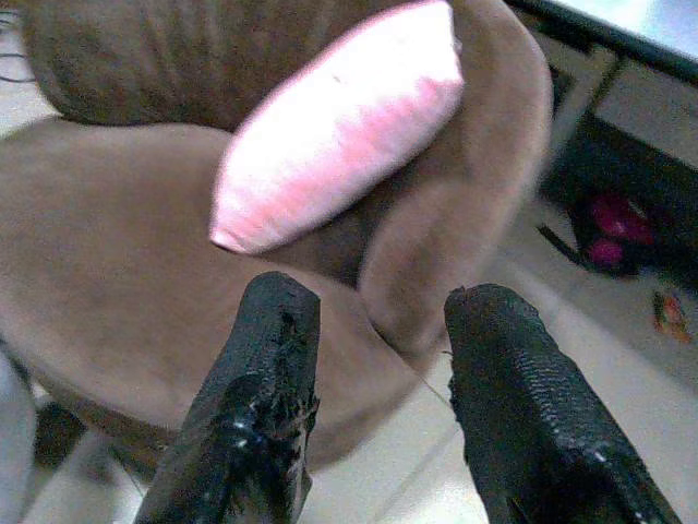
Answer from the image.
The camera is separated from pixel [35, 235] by 572 millimetres.
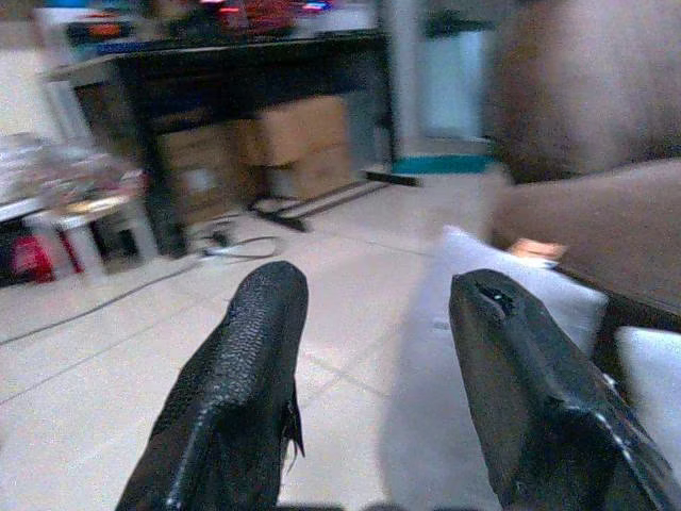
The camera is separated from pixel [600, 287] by 441 millimetres.
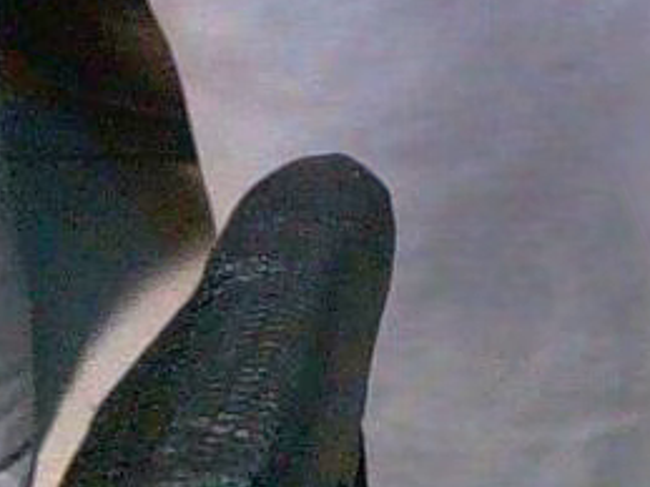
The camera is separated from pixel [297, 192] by 84 millimetres.
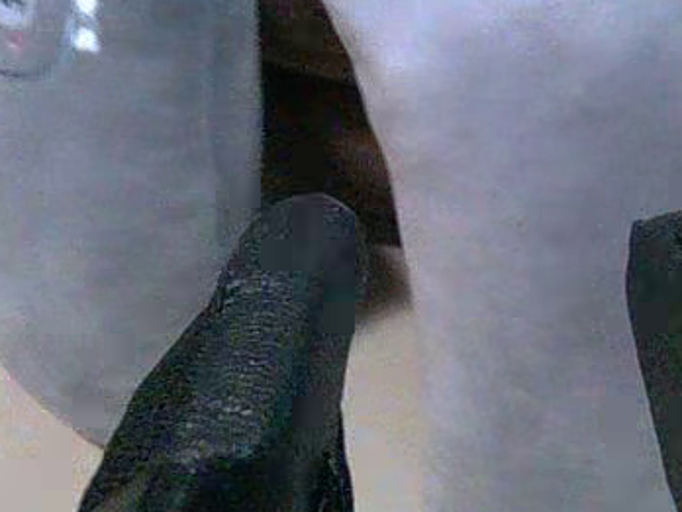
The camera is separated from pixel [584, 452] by 414 millimetres.
